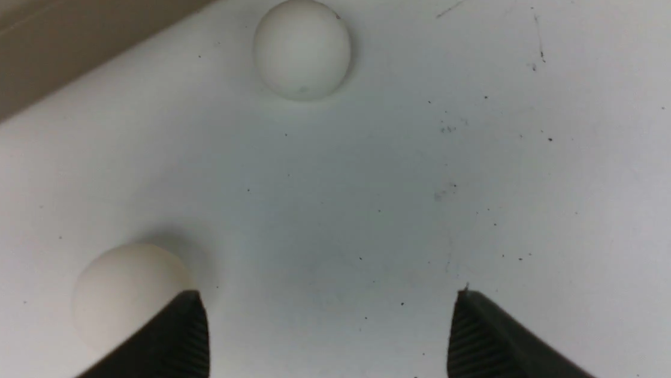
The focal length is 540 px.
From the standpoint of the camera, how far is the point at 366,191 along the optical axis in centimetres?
23.0

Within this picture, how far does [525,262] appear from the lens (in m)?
0.229

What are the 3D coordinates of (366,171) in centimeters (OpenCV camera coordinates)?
(1.4, -0.8, 23.3)

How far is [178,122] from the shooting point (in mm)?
229

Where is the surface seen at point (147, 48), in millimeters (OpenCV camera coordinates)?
(-83, -62, 237)

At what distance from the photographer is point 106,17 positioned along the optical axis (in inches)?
7.55

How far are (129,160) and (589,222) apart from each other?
197 mm

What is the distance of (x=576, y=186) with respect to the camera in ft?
0.797

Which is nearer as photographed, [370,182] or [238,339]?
[238,339]

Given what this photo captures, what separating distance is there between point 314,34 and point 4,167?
13.4 cm

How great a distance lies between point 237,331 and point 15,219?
9.7 centimetres

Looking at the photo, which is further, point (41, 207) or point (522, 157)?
point (522, 157)

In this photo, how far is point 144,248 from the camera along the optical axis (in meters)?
0.204

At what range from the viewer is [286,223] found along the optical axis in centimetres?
22.2

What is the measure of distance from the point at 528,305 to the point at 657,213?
0.075 m

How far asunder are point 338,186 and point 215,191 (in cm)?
5.1

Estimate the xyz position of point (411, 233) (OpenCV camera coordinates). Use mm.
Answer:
(32, 19, 227)

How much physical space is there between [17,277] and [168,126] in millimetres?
82

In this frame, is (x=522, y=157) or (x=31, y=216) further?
(x=522, y=157)

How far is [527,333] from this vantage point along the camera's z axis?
0.096m

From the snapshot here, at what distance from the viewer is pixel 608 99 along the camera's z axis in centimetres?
25.8
